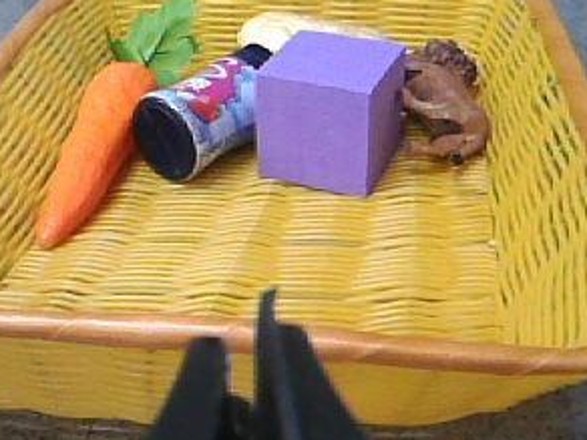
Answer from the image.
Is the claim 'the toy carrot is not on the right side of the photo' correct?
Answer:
yes
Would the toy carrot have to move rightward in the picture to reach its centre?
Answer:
yes
